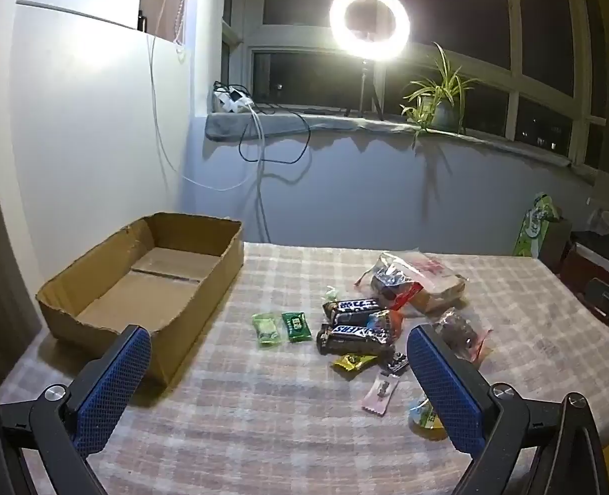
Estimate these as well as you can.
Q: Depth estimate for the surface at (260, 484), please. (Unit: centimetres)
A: 16.9
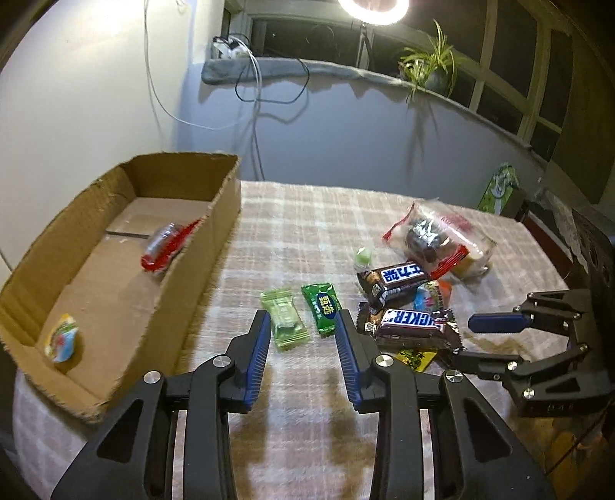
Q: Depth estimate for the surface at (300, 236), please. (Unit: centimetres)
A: 24.2
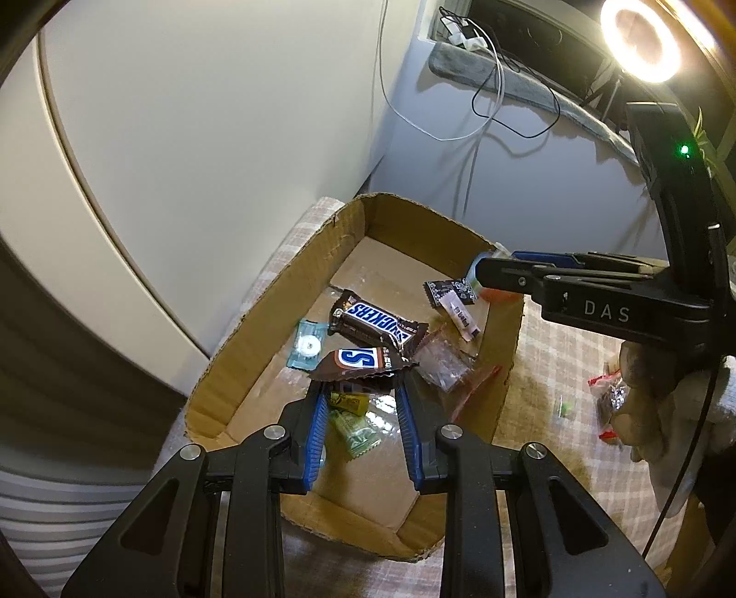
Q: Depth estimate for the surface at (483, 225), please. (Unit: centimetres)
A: 70.4
